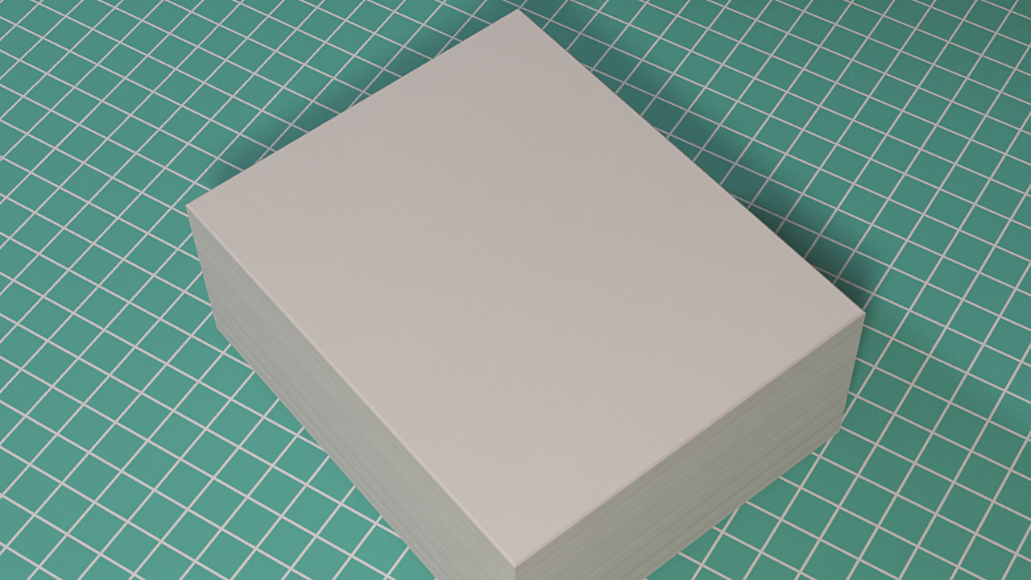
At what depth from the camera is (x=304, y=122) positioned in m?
0.69

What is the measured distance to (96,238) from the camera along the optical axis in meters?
0.66

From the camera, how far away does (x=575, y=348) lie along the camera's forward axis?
546 mm

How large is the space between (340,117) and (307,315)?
0.256 feet

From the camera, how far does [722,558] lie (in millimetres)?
580

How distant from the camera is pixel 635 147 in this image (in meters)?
0.59

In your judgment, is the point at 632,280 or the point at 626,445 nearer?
the point at 626,445

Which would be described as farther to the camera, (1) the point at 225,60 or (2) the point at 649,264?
(1) the point at 225,60

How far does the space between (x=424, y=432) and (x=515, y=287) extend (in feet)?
0.18

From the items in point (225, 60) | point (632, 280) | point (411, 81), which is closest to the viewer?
point (632, 280)

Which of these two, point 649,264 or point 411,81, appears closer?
point 649,264

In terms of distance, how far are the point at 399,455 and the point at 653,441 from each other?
0.239 ft

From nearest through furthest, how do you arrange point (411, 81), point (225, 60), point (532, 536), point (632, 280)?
1. point (532, 536)
2. point (632, 280)
3. point (411, 81)
4. point (225, 60)

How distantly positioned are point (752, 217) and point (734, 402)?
6.7 centimetres

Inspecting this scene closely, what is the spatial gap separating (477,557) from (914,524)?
0.482 feet

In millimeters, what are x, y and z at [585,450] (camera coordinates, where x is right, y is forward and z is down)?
(19, 525, 45)

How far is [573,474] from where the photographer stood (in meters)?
0.52

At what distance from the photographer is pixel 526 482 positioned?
0.52 meters

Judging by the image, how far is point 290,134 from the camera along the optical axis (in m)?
0.69

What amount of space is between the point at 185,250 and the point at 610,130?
161mm

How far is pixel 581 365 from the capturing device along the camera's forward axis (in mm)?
542

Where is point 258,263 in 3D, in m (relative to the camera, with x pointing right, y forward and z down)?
(-0.078, 0.567, -0.008)

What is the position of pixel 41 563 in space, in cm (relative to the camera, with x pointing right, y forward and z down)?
(-14.7, 58.3, 8.5)
